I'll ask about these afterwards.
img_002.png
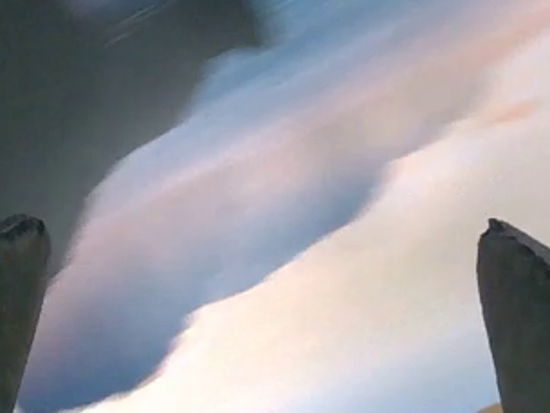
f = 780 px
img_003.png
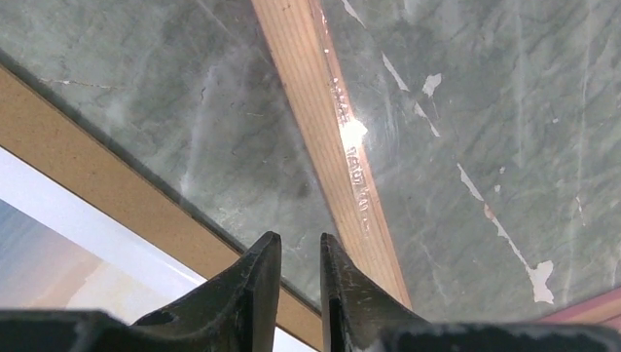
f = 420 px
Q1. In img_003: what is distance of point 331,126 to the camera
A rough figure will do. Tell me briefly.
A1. Somewhere near 14 cm.

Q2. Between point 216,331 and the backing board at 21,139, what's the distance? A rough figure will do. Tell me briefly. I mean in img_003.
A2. Best guess: 11 cm.

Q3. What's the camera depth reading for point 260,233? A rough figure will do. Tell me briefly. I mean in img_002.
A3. About 29 cm.

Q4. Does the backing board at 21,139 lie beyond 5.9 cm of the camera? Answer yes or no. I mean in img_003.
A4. Yes.

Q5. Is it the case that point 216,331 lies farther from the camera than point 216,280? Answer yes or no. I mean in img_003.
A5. No.

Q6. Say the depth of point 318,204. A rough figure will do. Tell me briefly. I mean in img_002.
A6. 28 cm.

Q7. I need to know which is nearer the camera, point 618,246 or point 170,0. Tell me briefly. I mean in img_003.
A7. point 170,0

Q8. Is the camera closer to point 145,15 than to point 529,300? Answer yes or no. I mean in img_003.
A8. Yes.

